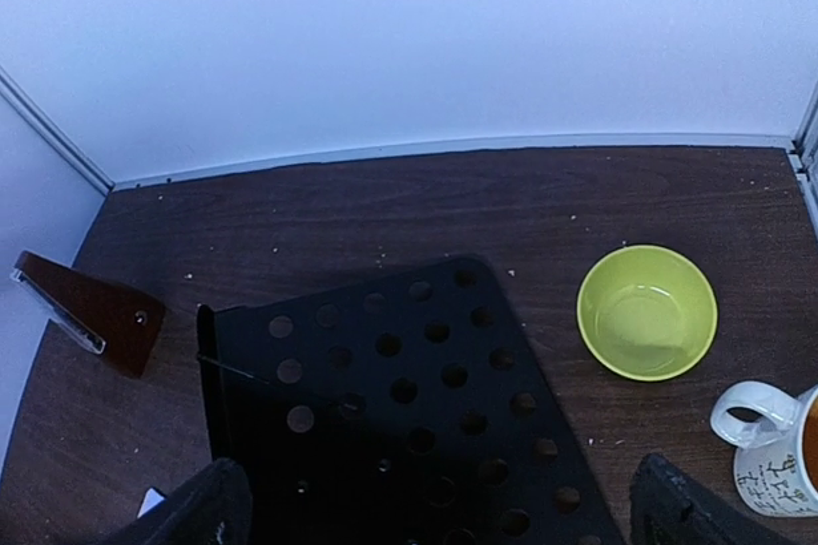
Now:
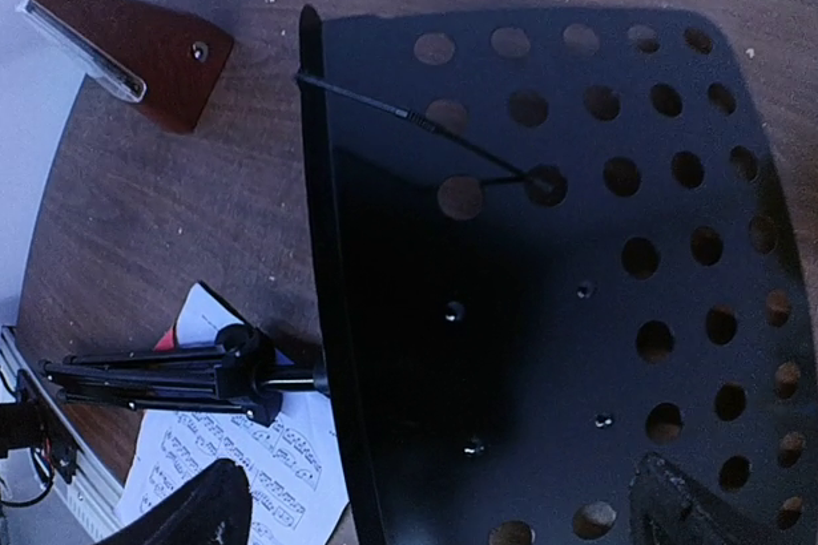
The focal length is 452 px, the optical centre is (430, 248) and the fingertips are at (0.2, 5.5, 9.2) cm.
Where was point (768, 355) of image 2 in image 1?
[542, 485]
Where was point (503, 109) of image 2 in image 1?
[324, 360]
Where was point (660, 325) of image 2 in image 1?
[442, 480]
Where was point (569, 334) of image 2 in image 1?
[377, 494]
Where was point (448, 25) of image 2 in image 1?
[290, 309]
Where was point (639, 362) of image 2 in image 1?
[431, 506]
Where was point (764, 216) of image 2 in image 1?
[522, 392]
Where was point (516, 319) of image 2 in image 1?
[341, 488]
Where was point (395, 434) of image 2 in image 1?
out of view
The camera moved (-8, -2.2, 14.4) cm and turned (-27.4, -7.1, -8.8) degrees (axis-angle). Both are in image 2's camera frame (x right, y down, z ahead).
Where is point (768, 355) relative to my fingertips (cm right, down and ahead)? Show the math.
Match in image 1: (542, 485)
Lens distortion: too large to triangulate
Depth ≈ 19.8 cm
Right of the camera ≈ 18.8 cm
Down from the camera ≈ 6.0 cm
Offset = (right, down, depth) − fingertips = (18.8, 6.0, 19.8) − (0.2, 5.5, 9.2) = (18.6, 0.5, 10.6) cm
Between the fingers? no
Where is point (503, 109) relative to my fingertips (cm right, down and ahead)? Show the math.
Match in image 1: (324, 360)
Lens distortion: too large to triangulate
Depth ≈ 22.3 cm
Right of the camera ≈ 3.7 cm
Down from the camera ≈ -7.1 cm
Offset = (right, down, depth) − fingertips = (3.7, -7.1, 22.3) − (0.2, 5.5, 9.2) = (3.5, -12.6, 13.1) cm
Between the fingers? no
